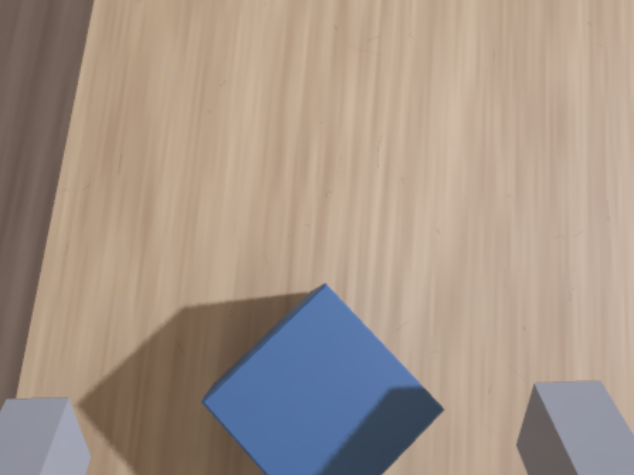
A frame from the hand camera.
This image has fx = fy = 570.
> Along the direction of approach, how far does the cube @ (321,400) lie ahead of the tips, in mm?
11 mm
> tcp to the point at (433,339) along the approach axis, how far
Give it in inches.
2.0 in
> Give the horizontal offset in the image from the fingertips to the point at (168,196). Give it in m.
left by 0.040 m
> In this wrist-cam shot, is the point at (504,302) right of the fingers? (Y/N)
Y
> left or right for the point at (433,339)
right
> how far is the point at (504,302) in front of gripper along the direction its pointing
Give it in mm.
60 mm
